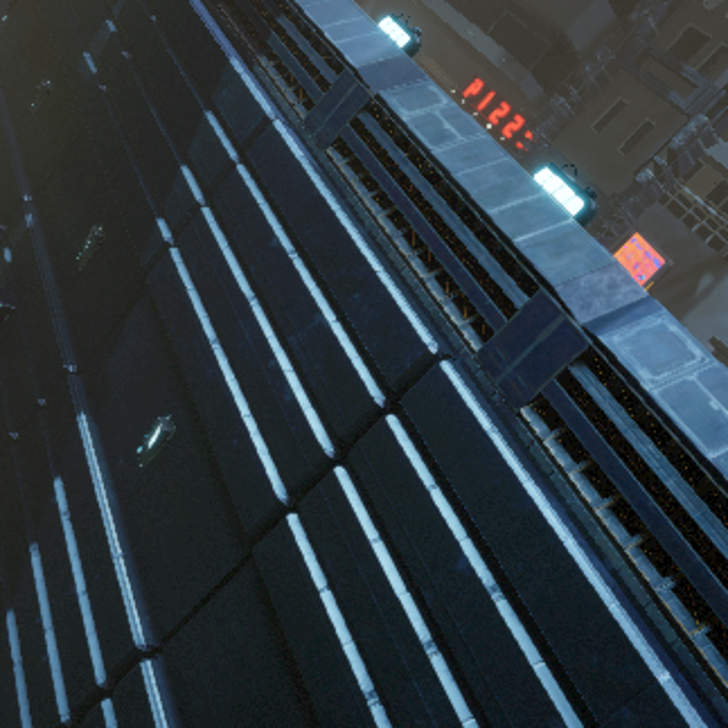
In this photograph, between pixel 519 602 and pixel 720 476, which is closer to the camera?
pixel 720 476

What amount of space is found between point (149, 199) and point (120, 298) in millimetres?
1905

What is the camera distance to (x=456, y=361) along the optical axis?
28.8ft

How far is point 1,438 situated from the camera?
1508 centimetres

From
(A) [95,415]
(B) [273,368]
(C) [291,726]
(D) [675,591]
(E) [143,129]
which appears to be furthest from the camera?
(E) [143,129]

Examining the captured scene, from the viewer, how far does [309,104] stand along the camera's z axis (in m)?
13.0

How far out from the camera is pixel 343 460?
928cm

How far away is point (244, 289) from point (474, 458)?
524 cm

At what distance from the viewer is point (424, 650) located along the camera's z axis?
7.28 m

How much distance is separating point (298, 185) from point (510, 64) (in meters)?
14.7

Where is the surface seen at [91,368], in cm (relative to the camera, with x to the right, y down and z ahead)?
(-487, 16, 1412)

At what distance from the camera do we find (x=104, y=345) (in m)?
14.0

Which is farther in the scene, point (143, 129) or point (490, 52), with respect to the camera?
point (490, 52)

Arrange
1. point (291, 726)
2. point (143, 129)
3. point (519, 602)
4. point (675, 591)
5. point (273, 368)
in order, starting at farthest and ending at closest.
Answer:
point (143, 129) > point (273, 368) > point (291, 726) > point (519, 602) > point (675, 591)

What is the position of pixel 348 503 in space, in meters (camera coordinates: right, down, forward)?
(-0.14, 1.70, 8.62)

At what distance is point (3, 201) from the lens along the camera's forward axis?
61.9 feet

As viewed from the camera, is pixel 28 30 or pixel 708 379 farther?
pixel 28 30

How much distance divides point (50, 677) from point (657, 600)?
370 inches

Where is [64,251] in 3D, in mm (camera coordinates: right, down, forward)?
(-6102, -2265, 16398)

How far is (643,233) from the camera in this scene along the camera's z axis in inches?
839

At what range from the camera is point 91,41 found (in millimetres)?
18435

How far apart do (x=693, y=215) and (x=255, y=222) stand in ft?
47.4

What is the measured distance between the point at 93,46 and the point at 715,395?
16.6 m
